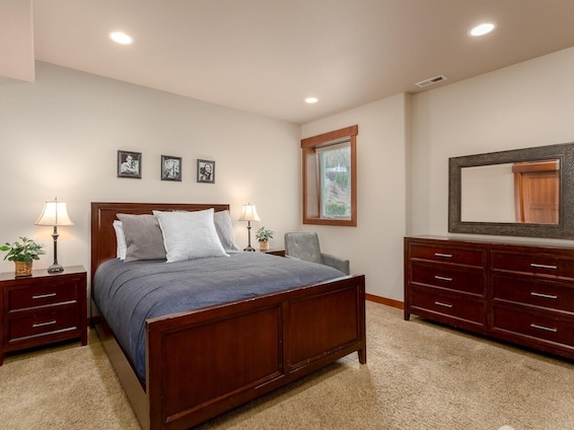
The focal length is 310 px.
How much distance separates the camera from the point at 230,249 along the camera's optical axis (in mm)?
3469

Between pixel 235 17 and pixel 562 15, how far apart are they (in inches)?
91.4

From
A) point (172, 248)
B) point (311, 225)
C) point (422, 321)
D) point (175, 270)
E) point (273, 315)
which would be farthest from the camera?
point (311, 225)

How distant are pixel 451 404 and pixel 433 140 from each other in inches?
109

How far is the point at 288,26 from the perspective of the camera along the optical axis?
2330 mm

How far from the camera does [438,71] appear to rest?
3.19m

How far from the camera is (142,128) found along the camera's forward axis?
3.45 metres

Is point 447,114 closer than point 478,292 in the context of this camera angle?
No

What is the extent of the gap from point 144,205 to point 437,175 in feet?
11.0

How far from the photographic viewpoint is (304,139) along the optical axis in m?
5.02

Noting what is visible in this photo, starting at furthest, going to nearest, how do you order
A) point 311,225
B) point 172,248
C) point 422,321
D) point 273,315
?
1. point 311,225
2. point 422,321
3. point 172,248
4. point 273,315

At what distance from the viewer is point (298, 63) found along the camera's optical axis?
115 inches

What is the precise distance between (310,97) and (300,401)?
127 inches

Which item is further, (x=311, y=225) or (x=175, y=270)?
(x=311, y=225)

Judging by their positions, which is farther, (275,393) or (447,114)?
(447,114)

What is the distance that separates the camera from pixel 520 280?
8.83 ft

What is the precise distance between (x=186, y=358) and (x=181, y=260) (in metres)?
1.33

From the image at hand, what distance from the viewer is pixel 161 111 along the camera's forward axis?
3.59 meters

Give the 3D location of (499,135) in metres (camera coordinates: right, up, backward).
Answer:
(2.12, 0.80, -3.22)

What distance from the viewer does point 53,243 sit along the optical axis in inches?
114

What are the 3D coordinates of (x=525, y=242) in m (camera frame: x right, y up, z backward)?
(2.15, -0.25, -2.93)

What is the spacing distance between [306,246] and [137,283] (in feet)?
8.73

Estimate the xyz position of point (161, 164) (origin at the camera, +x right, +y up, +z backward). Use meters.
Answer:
(-1.46, 0.59, -3.60)
